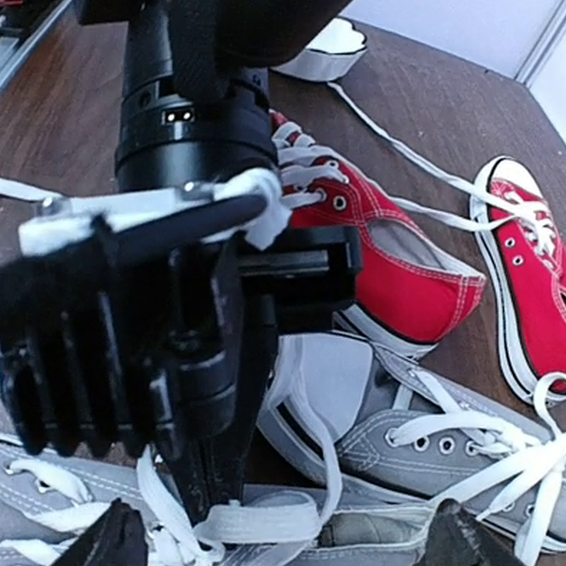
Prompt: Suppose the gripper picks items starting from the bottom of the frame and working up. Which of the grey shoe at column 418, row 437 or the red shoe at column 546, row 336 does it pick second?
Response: The red shoe.

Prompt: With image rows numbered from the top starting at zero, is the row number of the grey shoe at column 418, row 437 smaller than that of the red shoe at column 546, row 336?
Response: No.

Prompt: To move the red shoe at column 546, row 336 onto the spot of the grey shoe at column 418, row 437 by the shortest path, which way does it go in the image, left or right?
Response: Left.

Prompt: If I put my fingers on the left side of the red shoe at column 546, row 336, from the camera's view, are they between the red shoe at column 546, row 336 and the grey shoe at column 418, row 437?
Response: Yes.

